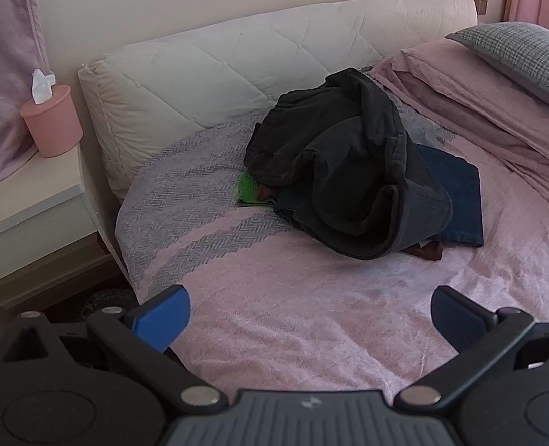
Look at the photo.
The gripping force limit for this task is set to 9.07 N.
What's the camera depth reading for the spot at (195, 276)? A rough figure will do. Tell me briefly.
Depth: 0.64 m.

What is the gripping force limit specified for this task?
9.07 N

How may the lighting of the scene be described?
Soft and fairly even

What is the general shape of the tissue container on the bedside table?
Roughly cylindrical

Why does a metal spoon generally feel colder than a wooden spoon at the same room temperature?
Metal conducts heat away from the skin more quickly than wood does.

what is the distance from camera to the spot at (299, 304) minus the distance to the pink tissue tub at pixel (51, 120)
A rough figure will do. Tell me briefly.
Around -0.13 m, I think.

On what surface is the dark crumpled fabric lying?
The dark fabric is lying on a bed with pink and grey bedding.

